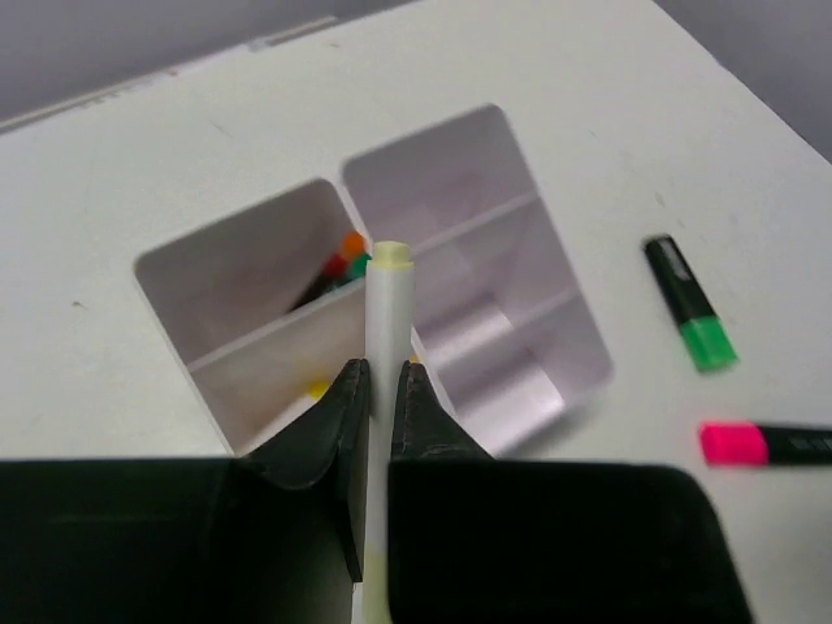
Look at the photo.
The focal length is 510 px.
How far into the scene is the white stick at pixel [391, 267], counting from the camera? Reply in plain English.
15 centimeters.

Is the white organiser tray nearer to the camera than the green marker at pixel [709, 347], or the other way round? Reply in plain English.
The white organiser tray, I think.

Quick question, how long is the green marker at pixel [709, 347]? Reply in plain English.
That's around 10 centimeters.

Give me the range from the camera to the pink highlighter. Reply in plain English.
The depth is 32 centimeters.

